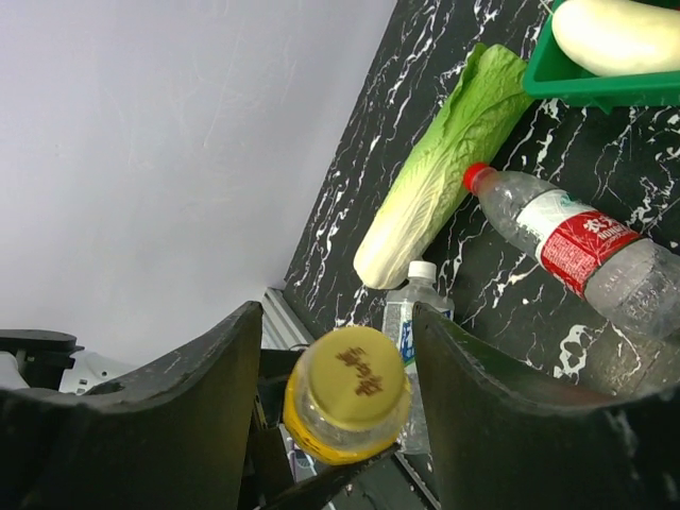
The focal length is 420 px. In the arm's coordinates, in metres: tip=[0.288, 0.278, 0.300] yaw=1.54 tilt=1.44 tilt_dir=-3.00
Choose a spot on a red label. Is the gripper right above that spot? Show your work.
Red label: pixel (579, 239)
Where the gripper would land: (656, 392)
Error right in the picture: about 0.006 m, after correcting for the viewing angle (in raw pixels, the point is left of the landing spot)
Error up in the picture: about 0.102 m
Picture right, in the arm's axes = (cos(yaw), sin(yaw)) = (cos(1.54), sin(1.54)) = (0.031, 1.000)
Picture up, in the arm's axes = (-sin(yaw), cos(yaw)) = (-1.000, 0.031)
Move = error right * picture right + error up * picture up = 0.006 * (0.031, 1.000) + 0.102 * (-1.000, 0.031) = (-0.102, 0.009) m
Target = tip + move = (0.288, 0.278) + (-0.102, 0.009) = (0.186, 0.287) m
Length of the move = sqrt((-0.102)^2 + 0.009^2) = 0.102 m
Lined up (within 0.02 m)? 0.102 >= 0.02, so no
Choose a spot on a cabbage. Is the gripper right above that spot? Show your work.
Cabbage: pixel (446, 159)
Where the gripper would land: (656, 392)
Error right in the picture: about -0.092 m
Error up in the picture: about 0.242 m
Picture right, in the arm's axes = (cos(yaw), sin(yaw)) = (cos(1.54), sin(1.54)) = (0.031, 1.000)
Picture up, in the arm's axes = (-sin(yaw), cos(yaw)) = (-1.000, 0.031)
Move = error right * picture right + error up * picture up = -0.092 * (0.031, 1.000) + 0.242 * (-1.000, 0.031) = (-0.245, -0.084) m
Target = tip + move = (0.288, 0.278) + (-0.245, -0.084) = (0.043, 0.194) m
Length of the move = sqrt((-0.245)^2 + (-0.084)^2) = 0.259 m
Lined up (within 0.02 m)? 0.259 >= 0.02, so no
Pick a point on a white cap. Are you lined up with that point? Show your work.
White cap: pixel (423, 271)
Where the gripper would land: (656, 392)
Error right in the picture: about -0.163 m
Error up in the picture: about 0.149 m
Picture right, in the arm's axes = (cos(yaw), sin(yaw)) = (cos(1.54), sin(1.54)) = (0.031, 1.000)
Picture up, in the arm's axes = (-sin(yaw), cos(yaw)) = (-1.000, 0.031)
Move = error right * picture right + error up * picture up = -0.163 * (0.031, 1.000) + 0.149 * (-1.000, 0.031) = (-0.154, -0.158) m
Target = tip + move = (0.288, 0.278) + (-0.154, -0.158) = (0.134, 0.120) m
Length of the move = sqrt((-0.154)^2 + (-0.158)^2) = 0.221 m
Lined up (within 0.02 m)? 0.221 >= 0.02, so no
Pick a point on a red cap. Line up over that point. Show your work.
Red cap: pixel (476, 174)
Where the gripper would land: (656, 392)
Error right in the picture: about -0.073 m
Error up in the picture: about 0.220 m
Picture right, in the arm's axes = (cos(yaw), sin(yaw)) = (cos(1.54), sin(1.54)) = (0.031, 1.000)
Picture up, in the arm's axes = (-sin(yaw), cos(yaw)) = (-1.000, 0.031)
Move = error right * picture right + error up * picture up = -0.073 * (0.031, 1.000) + 0.220 * (-1.000, 0.031) = (-0.222, -0.066) m
Target = tip + move = (0.288, 0.278) + (-0.222, -0.066) = (0.066, 0.212) m
Length of the move = sqrt((-0.222)^2 + (-0.066)^2) = 0.232 m
Lined up before the move (within 0.02 m)? 0.232 >= 0.02, so no
